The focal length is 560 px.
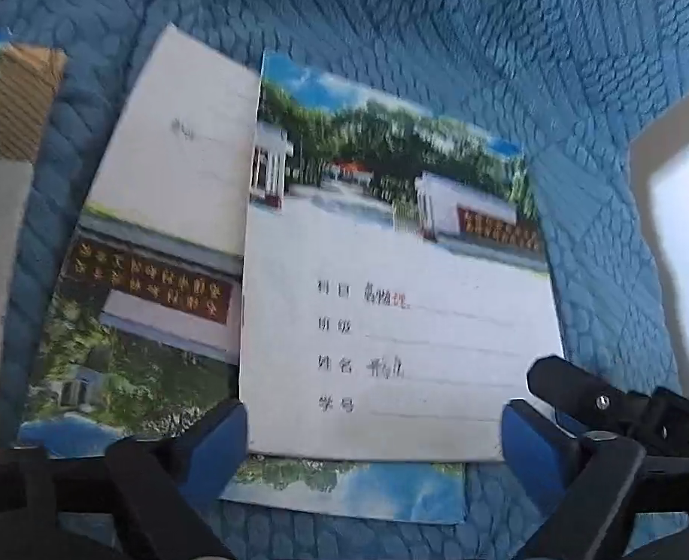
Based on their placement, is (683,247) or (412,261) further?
(683,247)

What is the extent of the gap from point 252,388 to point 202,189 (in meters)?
0.081

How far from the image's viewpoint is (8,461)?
0.083 m

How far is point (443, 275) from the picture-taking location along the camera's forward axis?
0.256 m

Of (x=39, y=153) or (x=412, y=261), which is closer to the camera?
(x=39, y=153)

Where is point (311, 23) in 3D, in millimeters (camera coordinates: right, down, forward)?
(-20, -143, 292)

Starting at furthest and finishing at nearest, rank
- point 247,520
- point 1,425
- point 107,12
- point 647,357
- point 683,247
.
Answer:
point 683,247, point 647,357, point 107,12, point 247,520, point 1,425

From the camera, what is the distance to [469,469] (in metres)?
0.224

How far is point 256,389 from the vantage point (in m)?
0.194

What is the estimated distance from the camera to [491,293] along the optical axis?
0.869 feet

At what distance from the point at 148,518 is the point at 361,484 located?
14.0 cm

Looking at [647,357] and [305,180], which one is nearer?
[305,180]

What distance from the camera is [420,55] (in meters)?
0.319

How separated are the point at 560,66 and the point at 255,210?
0.237 metres

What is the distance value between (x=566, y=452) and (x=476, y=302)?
166mm

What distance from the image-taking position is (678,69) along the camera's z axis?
0.320 metres

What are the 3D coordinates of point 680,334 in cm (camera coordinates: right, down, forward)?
(27.5, 4.6, 40.3)

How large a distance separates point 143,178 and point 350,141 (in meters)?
0.103

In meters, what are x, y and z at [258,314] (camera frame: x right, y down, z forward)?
(-0.032, 0.013, 0.207)

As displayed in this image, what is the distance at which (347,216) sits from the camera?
24.5cm

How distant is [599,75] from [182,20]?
0.267 meters

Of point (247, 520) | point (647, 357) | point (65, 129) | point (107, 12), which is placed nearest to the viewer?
point (247, 520)

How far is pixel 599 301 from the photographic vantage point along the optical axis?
306mm
